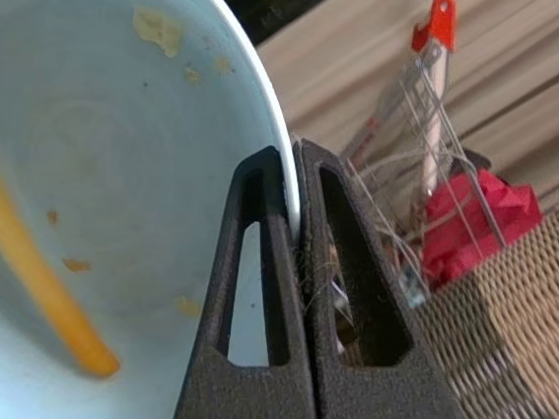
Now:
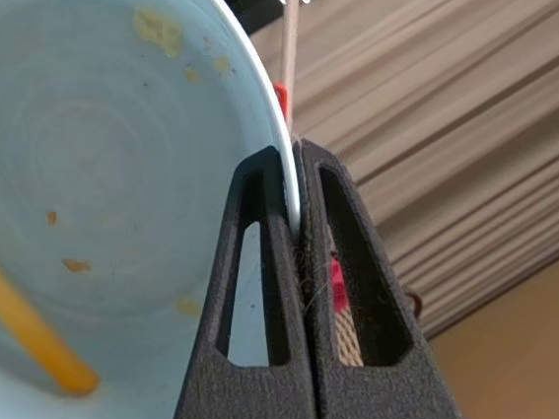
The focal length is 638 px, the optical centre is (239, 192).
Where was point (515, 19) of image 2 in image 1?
out of view
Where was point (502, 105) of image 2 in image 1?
out of view
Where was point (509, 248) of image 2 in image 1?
out of view
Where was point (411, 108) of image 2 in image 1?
out of view
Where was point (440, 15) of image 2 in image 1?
out of view
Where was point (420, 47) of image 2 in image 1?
out of view
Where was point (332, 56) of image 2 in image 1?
out of view
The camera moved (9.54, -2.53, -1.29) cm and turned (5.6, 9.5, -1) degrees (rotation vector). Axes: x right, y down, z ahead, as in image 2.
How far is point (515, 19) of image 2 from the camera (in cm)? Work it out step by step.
Match in image 1: out of view, so can't triangulate
Estimated depth ≈ 160.1 cm
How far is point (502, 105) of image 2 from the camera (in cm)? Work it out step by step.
Match in image 1: out of view, so can't triangulate
Estimated depth ≈ 163.9 cm
